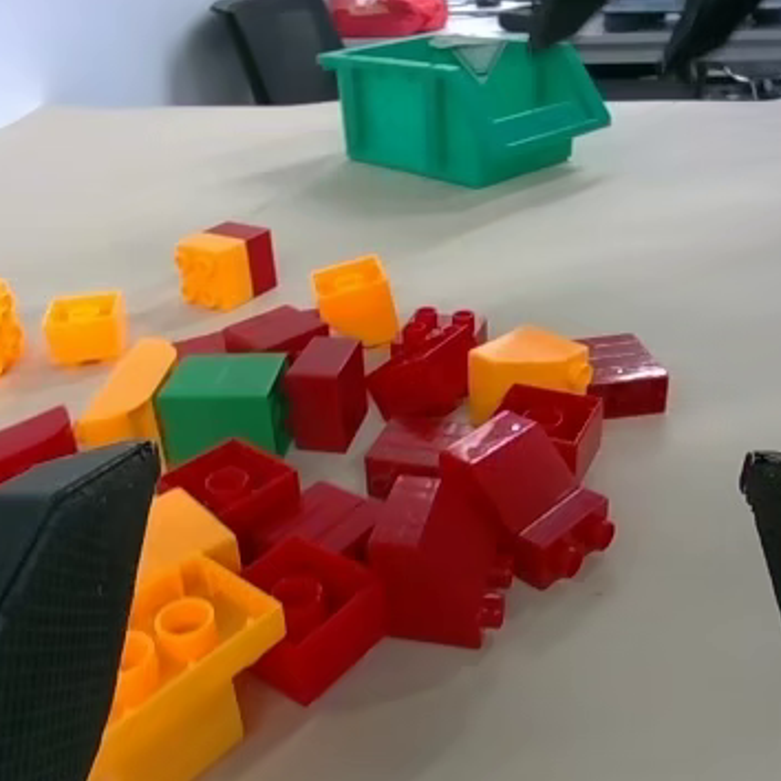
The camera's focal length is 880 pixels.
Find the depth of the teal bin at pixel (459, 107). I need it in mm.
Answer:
536 mm
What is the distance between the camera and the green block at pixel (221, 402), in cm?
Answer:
27.4 cm
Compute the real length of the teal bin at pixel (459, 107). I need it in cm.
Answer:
18.1 cm
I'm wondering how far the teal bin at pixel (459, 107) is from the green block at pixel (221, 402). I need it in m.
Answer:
0.337 m
